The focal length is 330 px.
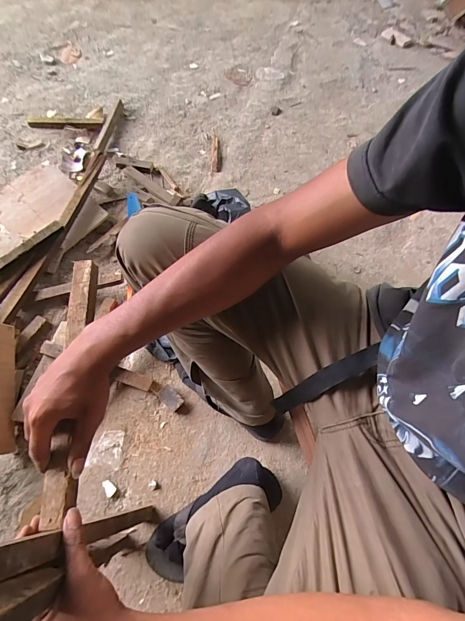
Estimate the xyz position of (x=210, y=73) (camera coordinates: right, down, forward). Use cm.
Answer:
(-8.8, -92.5, 127.6)

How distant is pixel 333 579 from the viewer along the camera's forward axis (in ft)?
1.053

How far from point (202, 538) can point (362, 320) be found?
0.403m

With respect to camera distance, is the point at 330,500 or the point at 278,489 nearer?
the point at 330,500

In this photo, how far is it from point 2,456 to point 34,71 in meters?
1.449

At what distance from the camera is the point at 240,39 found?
1.413 m

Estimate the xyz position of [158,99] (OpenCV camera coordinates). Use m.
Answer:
(-0.280, -0.793, 1.225)

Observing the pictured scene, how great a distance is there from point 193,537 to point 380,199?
21.44 inches

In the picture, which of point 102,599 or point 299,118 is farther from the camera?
point 299,118

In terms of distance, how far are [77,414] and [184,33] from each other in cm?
168.8

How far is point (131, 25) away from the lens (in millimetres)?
1451

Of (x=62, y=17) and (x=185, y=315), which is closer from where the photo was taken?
(x=185, y=315)

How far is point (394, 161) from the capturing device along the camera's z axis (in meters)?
0.253

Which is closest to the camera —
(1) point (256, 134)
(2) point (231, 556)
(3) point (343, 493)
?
(3) point (343, 493)

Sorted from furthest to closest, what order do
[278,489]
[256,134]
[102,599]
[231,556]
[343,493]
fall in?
[256,134] → [278,489] → [231,556] → [343,493] → [102,599]

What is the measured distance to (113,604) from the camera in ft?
0.960

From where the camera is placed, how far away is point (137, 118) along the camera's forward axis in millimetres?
1173

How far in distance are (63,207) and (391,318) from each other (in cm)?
94.3

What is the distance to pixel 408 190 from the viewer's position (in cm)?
25.4

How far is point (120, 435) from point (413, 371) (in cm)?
61.1

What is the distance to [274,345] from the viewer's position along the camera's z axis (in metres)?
0.404

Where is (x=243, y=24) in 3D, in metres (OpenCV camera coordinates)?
(0.049, -1.292, 1.473)

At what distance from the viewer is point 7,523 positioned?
637mm
